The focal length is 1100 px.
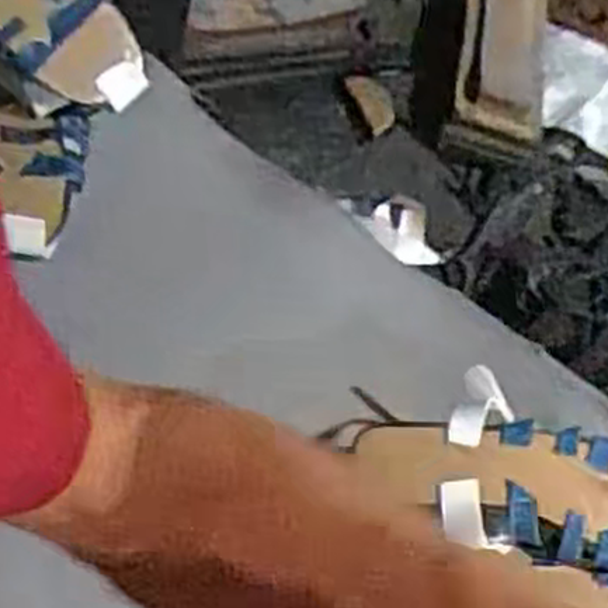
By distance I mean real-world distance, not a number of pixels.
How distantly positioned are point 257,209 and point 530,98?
0.288m

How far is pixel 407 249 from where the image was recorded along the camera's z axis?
999 mm

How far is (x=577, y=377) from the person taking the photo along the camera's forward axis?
0.834 meters

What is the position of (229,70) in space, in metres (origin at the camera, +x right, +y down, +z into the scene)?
(-0.063, -0.200, 1.011)

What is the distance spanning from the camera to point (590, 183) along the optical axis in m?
1.068

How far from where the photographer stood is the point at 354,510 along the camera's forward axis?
35.2cm

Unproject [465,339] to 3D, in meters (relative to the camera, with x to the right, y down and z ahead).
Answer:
(0.129, 0.028, 0.879)

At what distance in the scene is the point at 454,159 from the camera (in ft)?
3.442

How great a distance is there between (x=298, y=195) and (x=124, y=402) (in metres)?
0.571

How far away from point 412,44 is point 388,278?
0.899 feet

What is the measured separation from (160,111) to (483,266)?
30.1 cm

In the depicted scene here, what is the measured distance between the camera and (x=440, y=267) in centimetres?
97.4

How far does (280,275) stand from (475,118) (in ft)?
0.848

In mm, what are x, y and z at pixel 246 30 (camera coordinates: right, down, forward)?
(-48, -235, 1014)

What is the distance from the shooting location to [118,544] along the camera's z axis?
392mm

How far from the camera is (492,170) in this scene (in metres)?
1.048

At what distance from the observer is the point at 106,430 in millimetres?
394

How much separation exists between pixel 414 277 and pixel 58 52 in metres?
0.325
